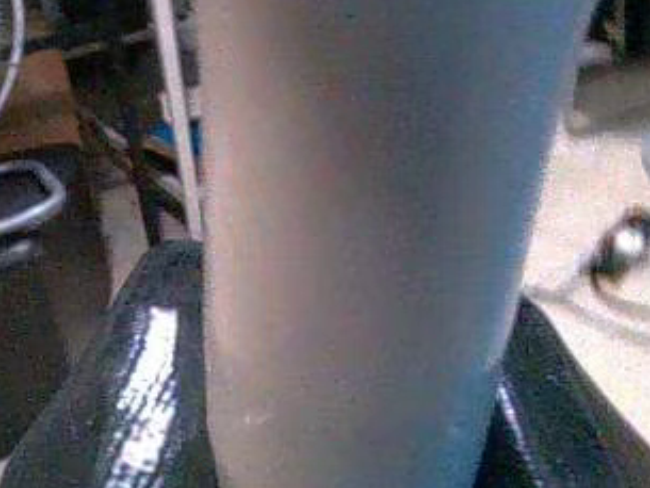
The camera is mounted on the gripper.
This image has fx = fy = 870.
- lens-to-surface at <246, 484> distance: 6.2 centimetres
- far object the surface at <86, 431> vs the surface at <648, 286>: the surface at <648, 286>
- range the surface at <648, 286> to the surface at <86, 431>: 135.7 centimetres
